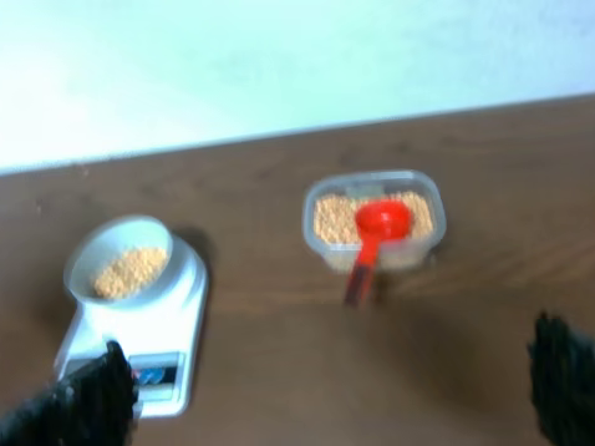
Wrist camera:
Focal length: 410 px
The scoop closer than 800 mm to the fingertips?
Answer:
Yes.
